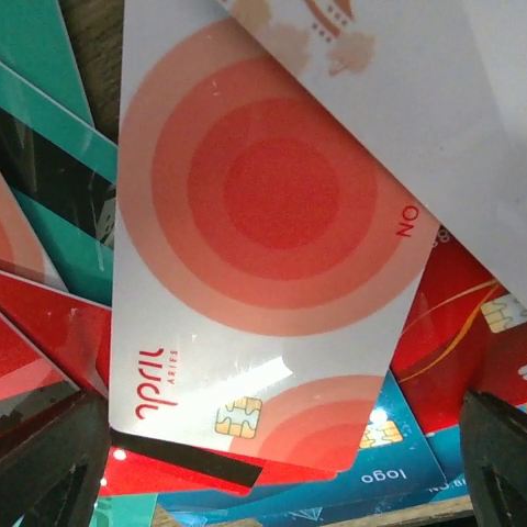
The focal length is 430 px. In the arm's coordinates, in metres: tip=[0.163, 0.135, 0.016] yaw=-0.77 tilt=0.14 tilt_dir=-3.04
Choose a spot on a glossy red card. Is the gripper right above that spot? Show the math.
Glossy red card: at (469, 335)
Where the gripper would land: (284, 418)
Gap right in the image ≈ 0.037 m
Gap up in the image ≈ 0.021 m
Image right, in the arm's axes = (cos(yaw), sin(yaw)) = (cos(-0.77), sin(-0.77)) = (0.718, -0.696)
Image up, in the arm's axes = (-sin(yaw), cos(yaw)) = (0.696, 0.718)
Move = gap right × image right + gap up × image up = 0.037 × (0.718, -0.696) + 0.021 × (0.696, 0.718) = (0.041, -0.011) m
New position = tip + move = (0.163, 0.135) + (0.041, -0.011) = (0.204, 0.124) m
Length of the move = √(0.041² + (-0.011)²) = 0.042 m
Lined up (within 0.02 m)? 0.042 ≥ 0.02, so no
